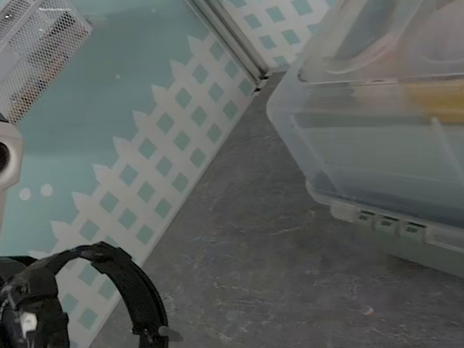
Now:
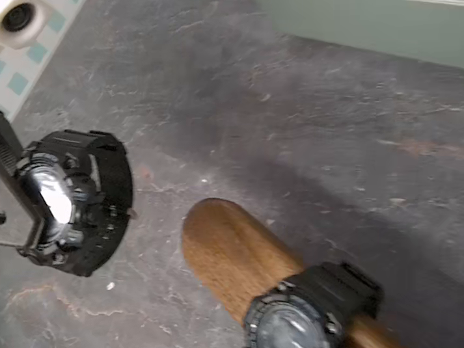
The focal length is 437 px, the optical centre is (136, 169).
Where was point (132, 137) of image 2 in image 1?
[236, 332]
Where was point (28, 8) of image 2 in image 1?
moved
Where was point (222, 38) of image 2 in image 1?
[320, 245]
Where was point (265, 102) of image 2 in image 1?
[368, 316]
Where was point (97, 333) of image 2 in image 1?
out of view
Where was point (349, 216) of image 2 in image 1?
out of view
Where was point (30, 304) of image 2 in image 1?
out of view
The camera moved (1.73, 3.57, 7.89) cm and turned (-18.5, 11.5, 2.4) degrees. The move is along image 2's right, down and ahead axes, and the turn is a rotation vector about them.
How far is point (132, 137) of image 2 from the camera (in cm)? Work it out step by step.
Match in image 1: (236, 332)
Lens distortion: small, but non-square pixels can throw off triangulation
Estimated depth ≈ 49.8 cm
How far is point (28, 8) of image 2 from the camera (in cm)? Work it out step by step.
Match in image 1: it moved, so can't triangulate
Estimated depth ≈ 23.8 cm
